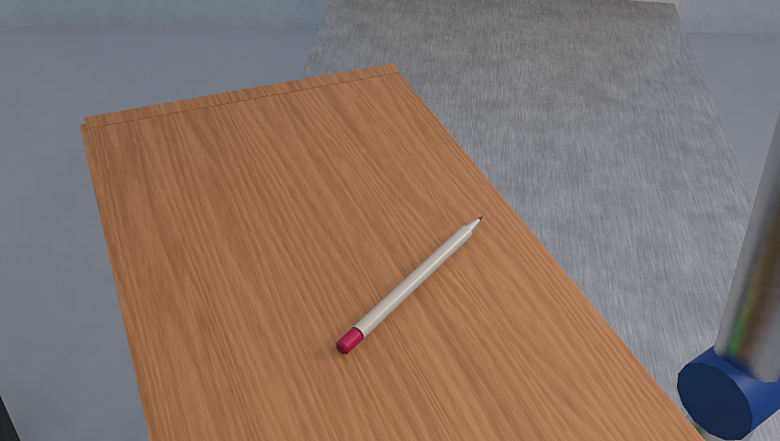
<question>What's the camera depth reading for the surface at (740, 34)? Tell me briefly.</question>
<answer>3714 mm or so.</answer>
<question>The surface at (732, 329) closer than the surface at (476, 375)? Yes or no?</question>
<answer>no</answer>
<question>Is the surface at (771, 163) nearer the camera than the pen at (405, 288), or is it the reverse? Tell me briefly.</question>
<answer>The pen at (405, 288).</answer>
